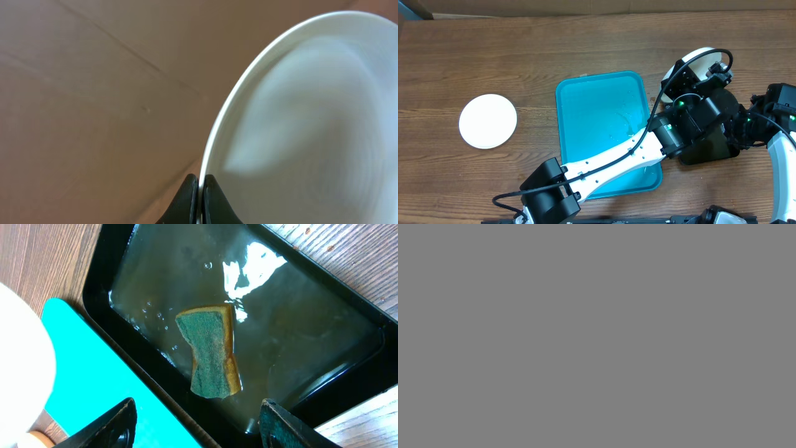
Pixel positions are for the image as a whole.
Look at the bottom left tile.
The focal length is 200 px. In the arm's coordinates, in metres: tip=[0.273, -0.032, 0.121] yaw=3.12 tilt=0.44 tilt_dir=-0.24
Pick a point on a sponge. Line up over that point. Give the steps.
Sponge: pixel (211, 351)
Spot straight below the gripper: (250, 333)
Gap right in the image ≈ -0.034 m
Gap up in the image ≈ -0.018 m
Image right, in the arm's axes = (cos(yaw), sin(yaw)) = (cos(3.12), sin(3.12)) = (-1.000, 0.022)
Image up, in the arm's axes = (-sin(yaw), cos(yaw)) = (-0.022, -1.000)
Move = gap right × image right + gap up × image up = -0.034 × (-1.000, 0.022) + (-0.018) × (-0.022, -1.000) = (0.034, 0.017) m
Target = tip + move = (0.273, -0.032) + (0.034, 0.017) = (0.307, -0.015) m
Distance to move = √(0.034² + 0.017²) = 0.038 m
Lined up already (within 0.02 m)? 0.038 ≥ 0.02, so no
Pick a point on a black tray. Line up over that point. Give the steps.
Black tray: pixel (311, 330)
Spot straight below the gripper: (250, 333)
Gap right in the image ≈ 0.053 m
Gap up in the image ≈ 0.010 m
Image right, in the arm's axes = (cos(yaw), sin(yaw)) = (cos(3.12), sin(3.12)) = (-1.000, 0.022)
Image up, in the arm's axes = (-sin(yaw), cos(yaw)) = (-0.022, -1.000)
Move = gap right × image right + gap up × image up = 0.053 × (-1.000, 0.022) + 0.010 × (-0.022, -1.000) = (-0.053, -0.009) m
Target = tip + move = (0.273, -0.032) + (-0.053, -0.009) = (0.220, -0.041) m
Distance to move = √((-0.053)² + (-0.009)²) = 0.054 m
Lined up already (within 0.02 m)? 0.054 ≥ 0.02, so no
